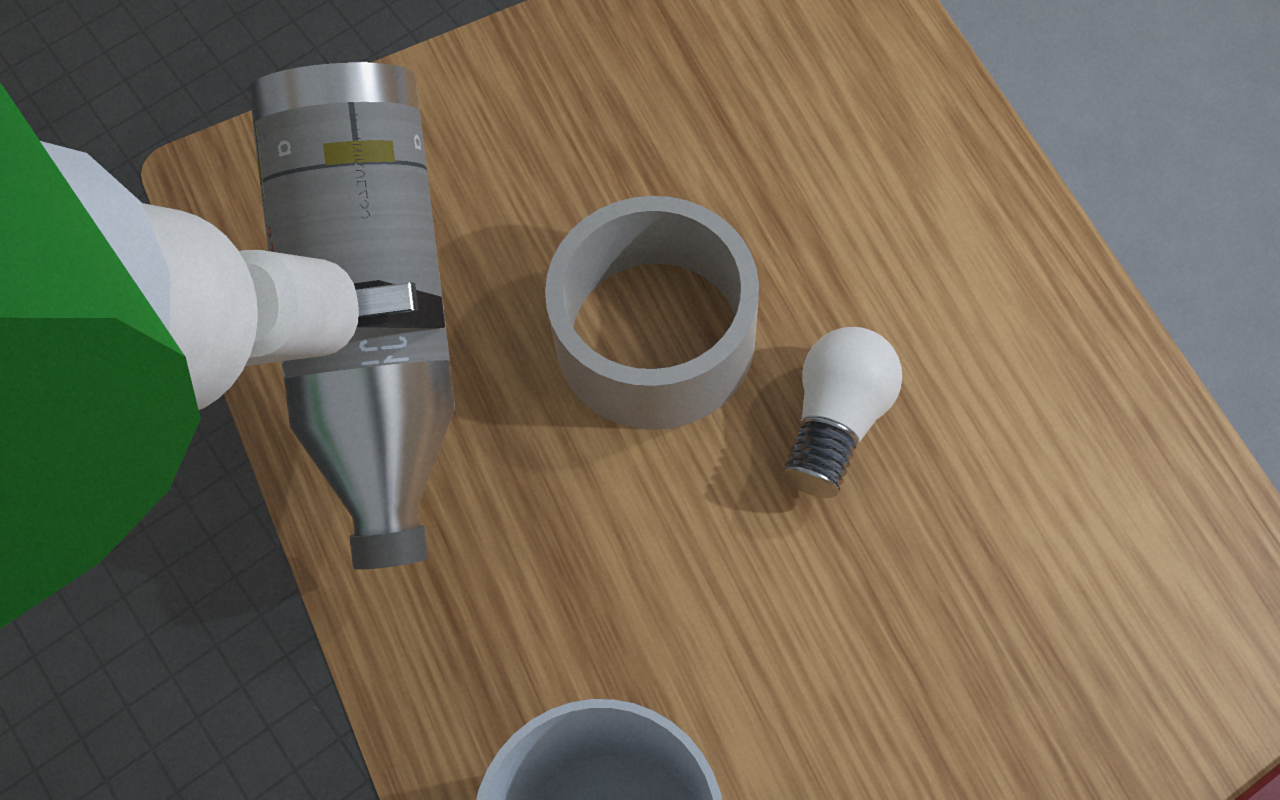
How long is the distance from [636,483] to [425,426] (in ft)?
0.37

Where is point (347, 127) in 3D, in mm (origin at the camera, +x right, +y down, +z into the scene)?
(-111, -103, 559)

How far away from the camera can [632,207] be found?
0.65m

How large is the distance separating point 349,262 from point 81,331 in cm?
29.8

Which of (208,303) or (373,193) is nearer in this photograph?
(208,303)

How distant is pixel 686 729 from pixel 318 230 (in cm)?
24.7

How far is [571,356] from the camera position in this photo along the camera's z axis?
0.62m

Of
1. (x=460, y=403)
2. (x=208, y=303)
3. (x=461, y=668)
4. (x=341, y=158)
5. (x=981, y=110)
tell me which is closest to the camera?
(x=208, y=303)

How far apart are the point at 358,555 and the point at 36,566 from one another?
0.27 metres

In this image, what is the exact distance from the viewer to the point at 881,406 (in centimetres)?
62.5

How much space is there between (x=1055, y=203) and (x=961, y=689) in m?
0.24

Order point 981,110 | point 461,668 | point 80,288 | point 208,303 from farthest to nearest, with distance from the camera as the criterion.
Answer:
point 981,110 → point 461,668 → point 208,303 → point 80,288

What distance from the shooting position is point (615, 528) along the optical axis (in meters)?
0.64

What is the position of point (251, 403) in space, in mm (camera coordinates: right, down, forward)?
(-176, 2, 667)

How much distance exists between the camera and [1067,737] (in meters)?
0.59

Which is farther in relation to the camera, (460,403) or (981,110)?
(981,110)

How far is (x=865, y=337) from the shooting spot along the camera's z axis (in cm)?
62.4

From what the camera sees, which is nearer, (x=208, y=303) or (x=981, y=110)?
(x=208, y=303)

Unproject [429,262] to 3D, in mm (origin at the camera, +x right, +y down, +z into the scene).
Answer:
(-83, -54, 581)

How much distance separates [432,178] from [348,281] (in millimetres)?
243

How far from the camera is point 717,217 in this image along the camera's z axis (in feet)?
2.10

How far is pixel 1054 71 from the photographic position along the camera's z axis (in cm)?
160.3

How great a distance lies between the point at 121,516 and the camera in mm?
321
